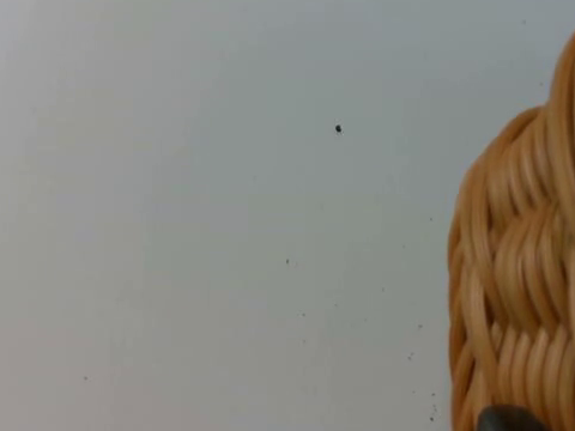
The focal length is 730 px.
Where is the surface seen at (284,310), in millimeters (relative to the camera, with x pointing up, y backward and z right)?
(-31, -240, -1)

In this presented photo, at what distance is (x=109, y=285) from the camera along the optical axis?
21.8 centimetres

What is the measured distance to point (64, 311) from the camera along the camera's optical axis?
21.1 centimetres

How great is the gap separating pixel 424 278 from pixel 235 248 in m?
0.069

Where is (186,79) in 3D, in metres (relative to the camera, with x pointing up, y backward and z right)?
(0.045, -0.245, -0.033)

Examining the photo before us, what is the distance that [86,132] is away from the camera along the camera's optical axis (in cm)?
22.7

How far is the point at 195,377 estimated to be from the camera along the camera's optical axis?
22.2 centimetres

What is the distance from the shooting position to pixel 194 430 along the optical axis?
21.9 centimetres

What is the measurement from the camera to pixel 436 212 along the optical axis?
0.269 metres

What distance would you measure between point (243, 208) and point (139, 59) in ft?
0.192

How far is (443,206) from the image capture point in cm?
27.1

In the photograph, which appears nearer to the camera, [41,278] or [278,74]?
[41,278]

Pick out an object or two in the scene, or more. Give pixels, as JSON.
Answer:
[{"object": "woven wall", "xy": [555, 305]}]

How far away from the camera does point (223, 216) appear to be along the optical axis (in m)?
0.239

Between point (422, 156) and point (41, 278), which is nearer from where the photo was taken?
point (41, 278)

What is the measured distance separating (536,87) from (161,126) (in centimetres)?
16.4

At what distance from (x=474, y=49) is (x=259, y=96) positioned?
0.102 metres
